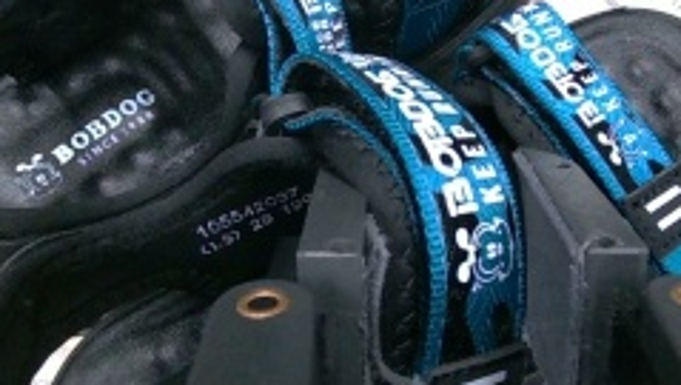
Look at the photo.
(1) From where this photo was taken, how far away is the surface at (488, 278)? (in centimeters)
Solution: 8.3
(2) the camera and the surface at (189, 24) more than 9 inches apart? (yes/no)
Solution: no
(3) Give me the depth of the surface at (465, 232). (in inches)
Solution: 3.2
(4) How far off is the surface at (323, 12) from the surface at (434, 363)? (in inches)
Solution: 2.2
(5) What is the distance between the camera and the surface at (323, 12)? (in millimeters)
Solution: 99
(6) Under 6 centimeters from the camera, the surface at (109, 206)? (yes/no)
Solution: no
